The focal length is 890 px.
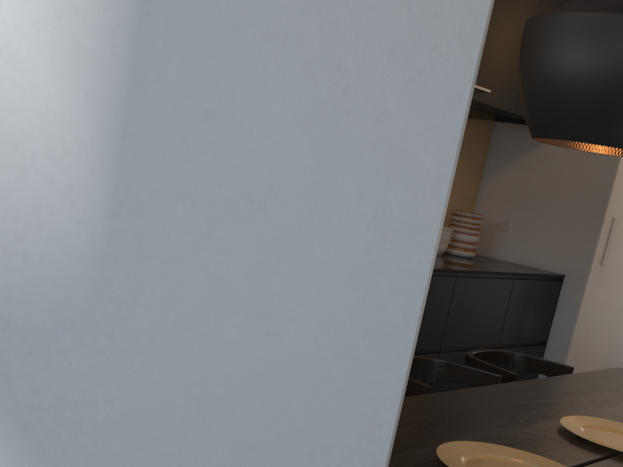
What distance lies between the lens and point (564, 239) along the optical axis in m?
5.63

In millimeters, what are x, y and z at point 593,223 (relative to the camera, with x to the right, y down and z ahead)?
(1664, -44, 5528)

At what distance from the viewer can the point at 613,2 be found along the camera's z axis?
5.92ft

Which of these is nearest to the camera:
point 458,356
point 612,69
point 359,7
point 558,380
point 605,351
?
point 359,7

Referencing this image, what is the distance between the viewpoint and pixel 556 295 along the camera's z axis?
5586 millimetres

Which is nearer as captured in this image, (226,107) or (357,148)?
(226,107)

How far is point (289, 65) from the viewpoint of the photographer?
22cm

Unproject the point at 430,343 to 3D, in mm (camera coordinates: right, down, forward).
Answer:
(602, 556, 4568)

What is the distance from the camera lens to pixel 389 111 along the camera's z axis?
26 centimetres

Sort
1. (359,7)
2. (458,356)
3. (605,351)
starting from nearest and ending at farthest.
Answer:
(359,7), (458,356), (605,351)

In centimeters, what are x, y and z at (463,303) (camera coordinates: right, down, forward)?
(79, 37, 474)

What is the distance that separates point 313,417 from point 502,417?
2401 mm

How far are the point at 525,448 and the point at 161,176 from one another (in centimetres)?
223

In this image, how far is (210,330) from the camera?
0.72ft

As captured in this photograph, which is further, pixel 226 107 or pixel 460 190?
pixel 460 190

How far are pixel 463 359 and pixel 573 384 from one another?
162 cm

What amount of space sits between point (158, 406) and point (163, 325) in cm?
2

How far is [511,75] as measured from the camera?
16.6 ft

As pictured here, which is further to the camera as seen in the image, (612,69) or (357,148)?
(612,69)

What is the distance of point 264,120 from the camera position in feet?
0.72

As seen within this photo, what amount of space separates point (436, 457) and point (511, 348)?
3.35m

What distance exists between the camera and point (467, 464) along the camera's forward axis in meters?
2.04

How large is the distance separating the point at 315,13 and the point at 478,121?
18.8ft
